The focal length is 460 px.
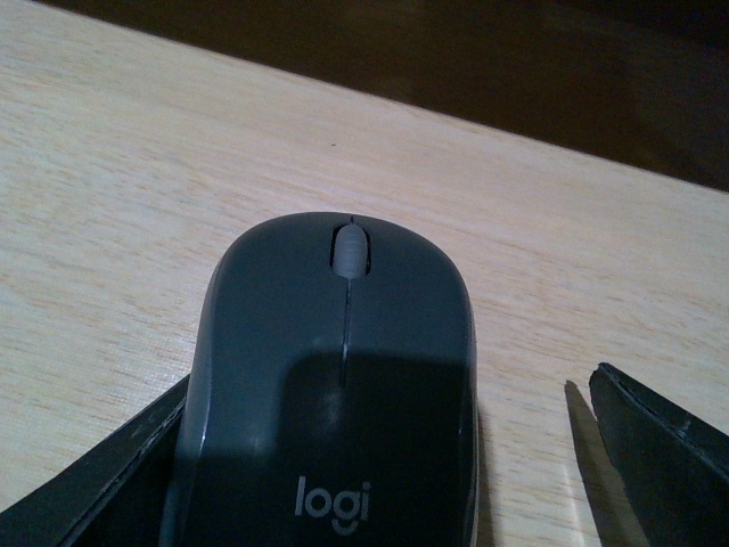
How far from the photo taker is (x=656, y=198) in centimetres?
14.5

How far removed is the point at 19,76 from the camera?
0.136 m

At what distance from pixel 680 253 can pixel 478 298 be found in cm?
6.8

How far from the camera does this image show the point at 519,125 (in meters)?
0.152

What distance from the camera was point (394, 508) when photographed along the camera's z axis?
0.221 ft

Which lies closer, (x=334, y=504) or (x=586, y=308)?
(x=334, y=504)

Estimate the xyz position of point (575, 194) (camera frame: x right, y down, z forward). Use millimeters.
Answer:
(66, -27, 142)

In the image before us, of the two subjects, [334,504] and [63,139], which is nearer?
[334,504]

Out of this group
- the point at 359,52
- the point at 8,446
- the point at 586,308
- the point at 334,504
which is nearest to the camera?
the point at 334,504

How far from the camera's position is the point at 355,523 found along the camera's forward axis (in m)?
0.065

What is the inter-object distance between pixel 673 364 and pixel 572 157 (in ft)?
0.230

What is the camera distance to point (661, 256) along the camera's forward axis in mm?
136

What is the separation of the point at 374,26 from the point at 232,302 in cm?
13.0

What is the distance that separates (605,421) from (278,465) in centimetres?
7.0

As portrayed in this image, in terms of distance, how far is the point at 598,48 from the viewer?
17.6 centimetres

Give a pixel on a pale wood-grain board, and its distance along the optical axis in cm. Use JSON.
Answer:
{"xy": [114, 228], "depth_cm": 11.8}

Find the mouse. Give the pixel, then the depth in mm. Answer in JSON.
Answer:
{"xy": [335, 342], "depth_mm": 78}

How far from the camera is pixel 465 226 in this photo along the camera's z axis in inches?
5.21

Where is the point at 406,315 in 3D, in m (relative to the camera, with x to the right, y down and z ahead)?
(0.008, 0.007, 0.084)
